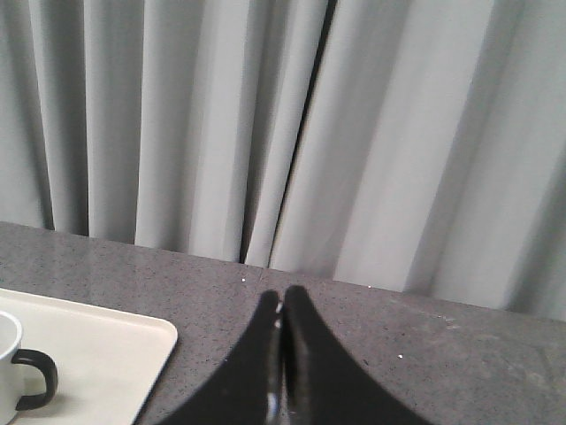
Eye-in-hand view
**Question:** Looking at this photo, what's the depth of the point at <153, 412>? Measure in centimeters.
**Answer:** About 45.5 cm

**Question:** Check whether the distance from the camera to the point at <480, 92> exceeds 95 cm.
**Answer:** No

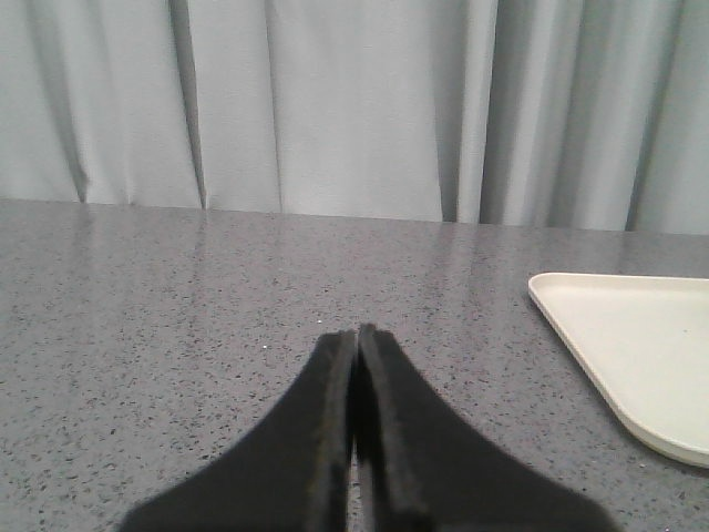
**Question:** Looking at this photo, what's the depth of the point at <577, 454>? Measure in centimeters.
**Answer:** About 25.3 cm

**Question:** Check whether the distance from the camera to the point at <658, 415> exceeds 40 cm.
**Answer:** No

